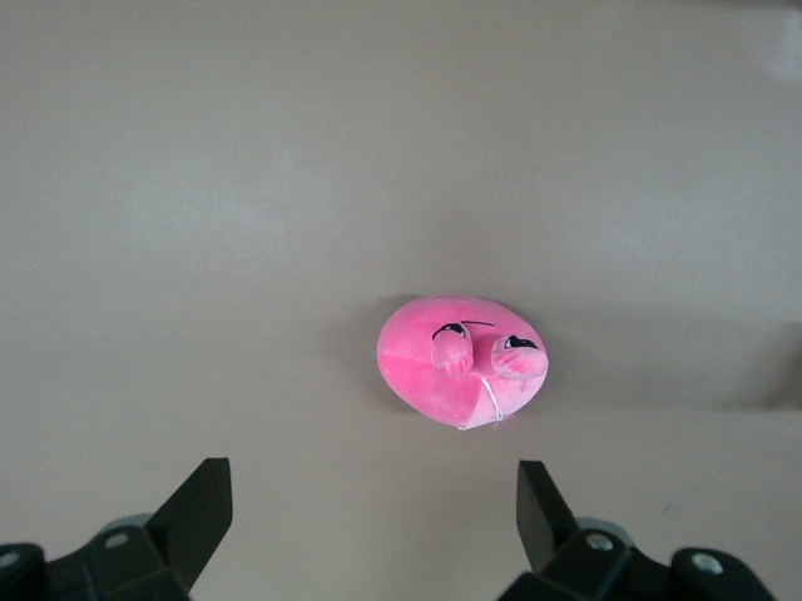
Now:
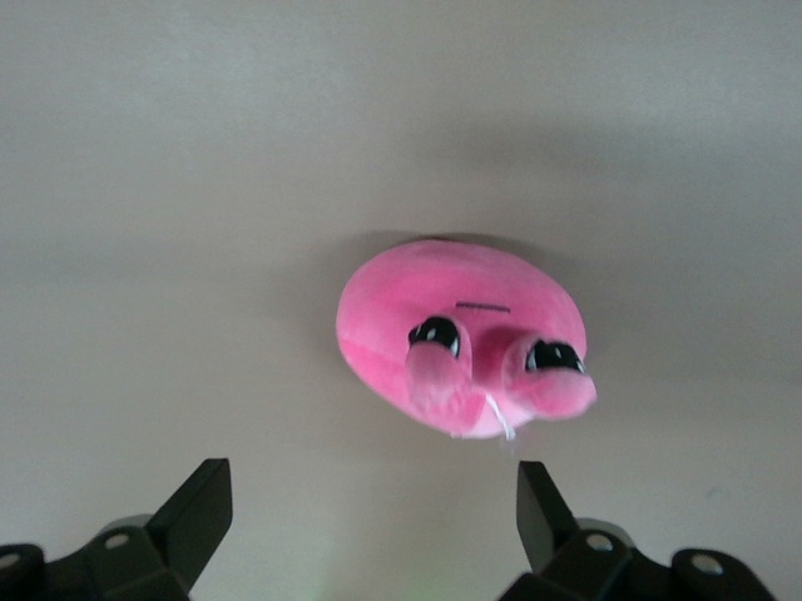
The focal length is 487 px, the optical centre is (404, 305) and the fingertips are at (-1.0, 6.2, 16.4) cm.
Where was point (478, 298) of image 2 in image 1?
[474, 318]
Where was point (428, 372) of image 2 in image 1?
[447, 342]
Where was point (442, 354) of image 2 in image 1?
[455, 335]
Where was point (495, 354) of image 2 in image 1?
[486, 349]
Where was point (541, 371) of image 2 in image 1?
[514, 347]
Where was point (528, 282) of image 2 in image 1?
[506, 313]
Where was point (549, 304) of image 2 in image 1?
[519, 326]
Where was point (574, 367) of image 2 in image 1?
[535, 348]
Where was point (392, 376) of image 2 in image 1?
[420, 372]
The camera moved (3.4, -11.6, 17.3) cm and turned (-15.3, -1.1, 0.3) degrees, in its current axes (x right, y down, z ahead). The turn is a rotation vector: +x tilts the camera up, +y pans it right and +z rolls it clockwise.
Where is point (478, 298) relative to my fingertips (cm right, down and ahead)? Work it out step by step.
Same point in image 1: (474, 318)
Lens distortion: small
With the camera's turn undone = (474, 318) rotated by (15.3, 1.1, -0.3) degrees = (486, 185)
Disparity in y = 185 - 298 = -113 px
Pixels from centre = 185 - 305 = -120 px
Depth = (focal length · move down - pixels from centre · move ahead) / disparity = (487 · (-11.6) - (-120) · 17.3) / (-113) = (-5649.2 - (-2076)) / (-113) = -3573.2 / (-113) = 31.6 cm
Right of the camera = (x - centre x) · depth / focal length = (478 - 404) · 31.6 / 487 = 4.8 cm
Down from the camera = (y - centre y) · depth / focal length = (298 - 305) · 31.6 / 487 = -0.5 cm
From the fingertips = (right, down, depth) - fingertips = (4.8, -0.5, 31.6) - (-1.0, 6.2, 16.4) = (5.8, -6.7, 15.2) cm
Would closing now pinch that exact spot? no
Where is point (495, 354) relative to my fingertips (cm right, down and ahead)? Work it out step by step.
Same point in image 1: (486, 349)
Lens distortion: small
With the camera's turn undone = (486, 349) rotated by (15.3, 1.1, -0.3) degrees = (497, 217)
Disparity in y = 217 - 354 = -137 px
Pixels from centre = 217 - 305 = -88 px
Depth = (focal length · move down - pixels from centre · move ahead) / disparity = (487 · (-11.6) - (-88) · 17.3) / (-137) = (-5649.2 - (-1522.4)) / (-137) = -4126.8 / (-137) = 30.1 cm
Right of the camera = (x - centre x) · depth / focal length = (495 - 404) · 30.1 / 487 = 5.6 cm
Down from the camera = (y - centre y) · depth / focal length = (354 - 305) · 30.1 / 487 = 3.0 cm
From the fingertips = (right, down, depth) - fingertips = (5.6, 3.0, 30.1) - (-1.0, 6.2, 16.4) = (6.6, -3.2, 13.7) cm
Would closing now pinch that exact spot? no
